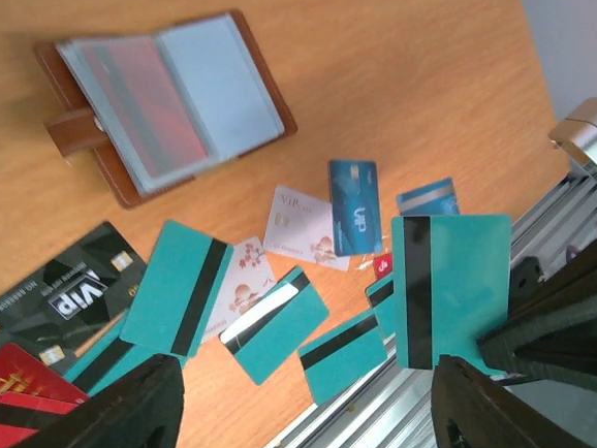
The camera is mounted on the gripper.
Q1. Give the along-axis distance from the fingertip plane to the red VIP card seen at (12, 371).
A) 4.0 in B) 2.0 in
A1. A) 4.0 in

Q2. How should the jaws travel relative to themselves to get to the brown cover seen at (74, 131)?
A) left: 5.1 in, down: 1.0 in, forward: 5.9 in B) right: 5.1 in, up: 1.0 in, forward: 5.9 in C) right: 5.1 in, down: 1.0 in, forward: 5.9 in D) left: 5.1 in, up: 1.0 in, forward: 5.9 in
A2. D) left: 5.1 in, up: 1.0 in, forward: 5.9 in

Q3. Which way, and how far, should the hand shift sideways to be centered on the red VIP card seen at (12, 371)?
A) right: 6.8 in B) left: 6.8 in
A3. B) left: 6.8 in

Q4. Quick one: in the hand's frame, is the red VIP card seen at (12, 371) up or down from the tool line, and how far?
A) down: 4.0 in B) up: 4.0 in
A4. A) down: 4.0 in

